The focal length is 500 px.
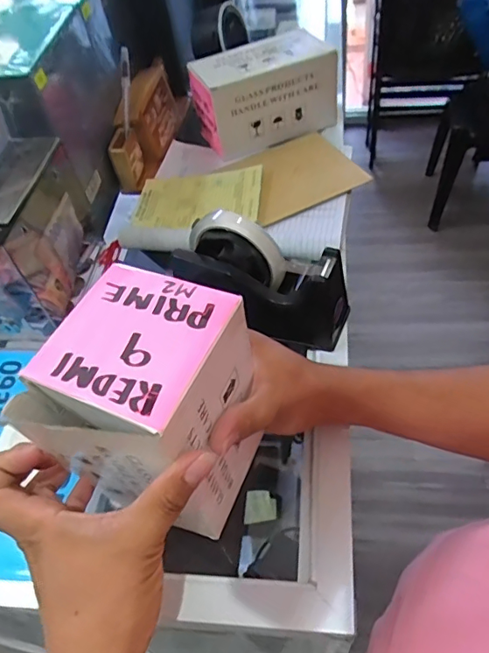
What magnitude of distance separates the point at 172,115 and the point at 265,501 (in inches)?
24.83

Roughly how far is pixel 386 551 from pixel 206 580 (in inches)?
45.64

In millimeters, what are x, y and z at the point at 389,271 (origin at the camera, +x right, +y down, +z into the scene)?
(562, -211, 1946)

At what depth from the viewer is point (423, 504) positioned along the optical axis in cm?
139.0

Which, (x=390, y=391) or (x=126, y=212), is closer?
(x=390, y=391)

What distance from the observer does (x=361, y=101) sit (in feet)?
7.847

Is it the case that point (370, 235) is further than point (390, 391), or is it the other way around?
point (370, 235)

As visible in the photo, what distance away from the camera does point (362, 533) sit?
137.5 centimetres

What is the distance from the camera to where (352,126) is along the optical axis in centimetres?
242.7

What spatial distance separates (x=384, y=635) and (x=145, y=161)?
1.908 feet

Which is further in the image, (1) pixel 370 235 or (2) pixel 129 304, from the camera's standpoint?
(1) pixel 370 235

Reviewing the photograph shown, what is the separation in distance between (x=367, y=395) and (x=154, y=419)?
0.190 m

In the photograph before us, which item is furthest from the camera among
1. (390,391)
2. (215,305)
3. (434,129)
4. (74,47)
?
(434,129)

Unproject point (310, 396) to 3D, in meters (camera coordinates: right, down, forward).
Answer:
(0.048, 0.051, 0.365)

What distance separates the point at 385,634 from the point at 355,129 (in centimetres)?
237.5

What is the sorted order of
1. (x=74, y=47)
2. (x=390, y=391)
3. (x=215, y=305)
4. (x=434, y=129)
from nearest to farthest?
1. (x=215, y=305)
2. (x=390, y=391)
3. (x=74, y=47)
4. (x=434, y=129)

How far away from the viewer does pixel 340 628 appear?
1.080 ft

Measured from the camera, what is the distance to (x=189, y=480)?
269 mm

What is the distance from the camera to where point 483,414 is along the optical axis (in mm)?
386

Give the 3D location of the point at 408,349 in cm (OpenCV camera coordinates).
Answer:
(56.8, 8.1, 173.6)

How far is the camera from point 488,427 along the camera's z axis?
38.8 cm

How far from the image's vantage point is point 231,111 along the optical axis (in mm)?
625

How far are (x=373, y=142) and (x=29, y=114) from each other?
2.107m
